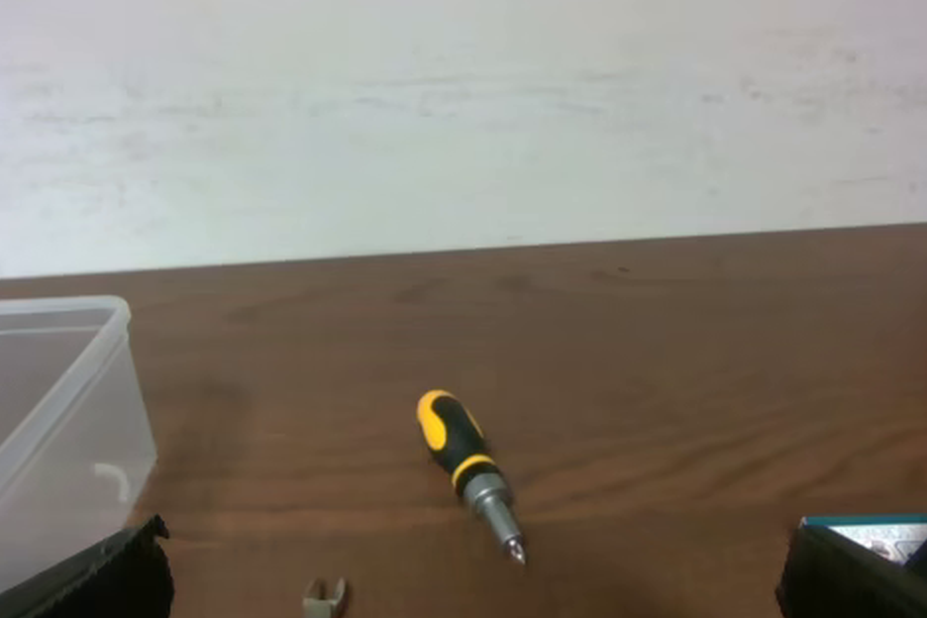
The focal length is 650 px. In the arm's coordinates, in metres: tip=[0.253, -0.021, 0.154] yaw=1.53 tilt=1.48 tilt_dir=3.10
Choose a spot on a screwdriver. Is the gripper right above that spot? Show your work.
Screwdriver: at (450, 428)
Spot straight below the gripper: below the picture
Error right in the picture ≈ -0.020 m
Error up in the picture ≈ 0.216 m
Picture right, in the arm's axes = (cos(yaw), sin(yaw)) = (cos(1.53), sin(1.53)) = (0.041, 0.999)
Picture up, in the arm's axes = (-sin(yaw), cos(yaw)) = (-0.999, 0.041)
Move = error right × picture right + error up × picture up = -0.020 × (0.041, 0.999) + 0.216 × (-0.999, 0.041) = (-0.217, -0.011) m
Goal = tip + move = (0.253, -0.021) + (-0.217, -0.011) = (0.036, -0.032) m
Distance to move = √((-0.217)² + (-0.011)²) = 0.217 m
Lined up (within 0.02 m)? 0.217 ≥ 0.02, so no
